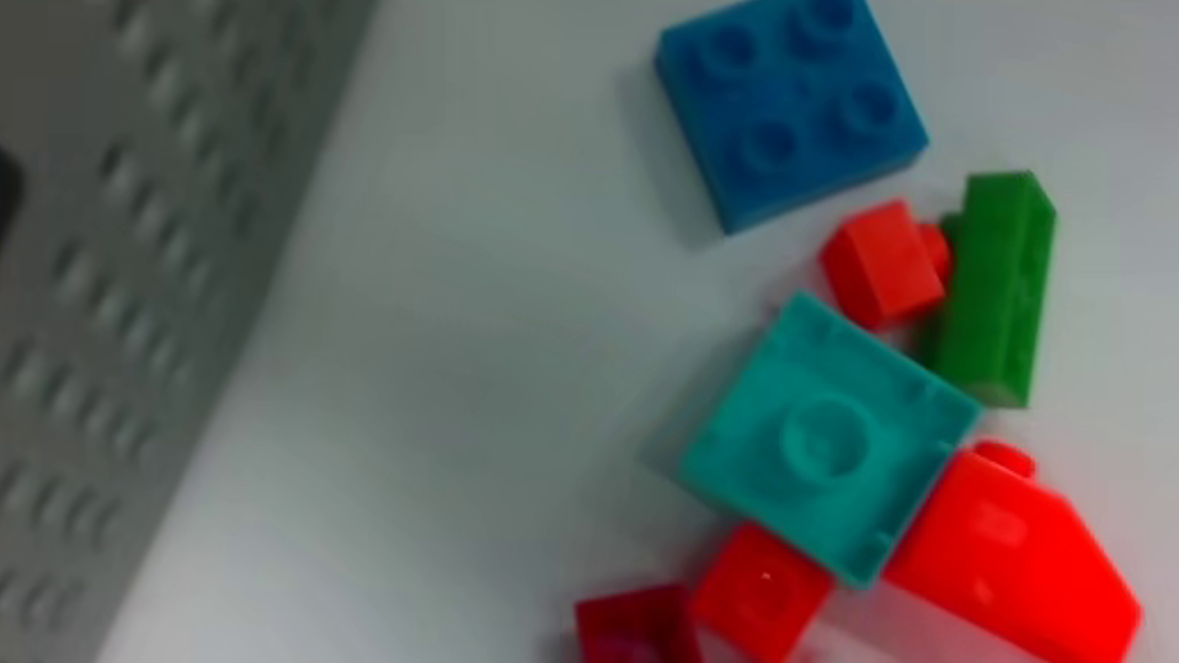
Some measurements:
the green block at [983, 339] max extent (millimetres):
32
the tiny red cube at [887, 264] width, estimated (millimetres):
17
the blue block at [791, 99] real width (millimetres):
31
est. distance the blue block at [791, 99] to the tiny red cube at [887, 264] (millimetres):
29
